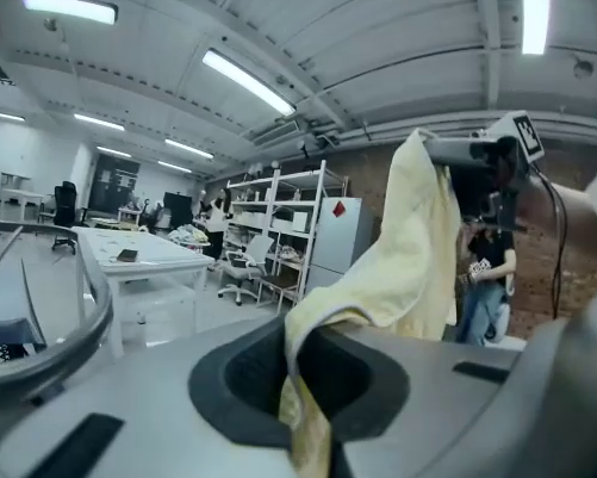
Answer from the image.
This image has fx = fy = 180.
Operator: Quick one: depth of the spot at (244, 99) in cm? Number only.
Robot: 228
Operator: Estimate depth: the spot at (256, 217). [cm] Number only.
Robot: 317
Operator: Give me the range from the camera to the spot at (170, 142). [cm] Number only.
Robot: 321
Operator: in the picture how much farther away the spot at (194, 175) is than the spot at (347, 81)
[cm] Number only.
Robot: 324
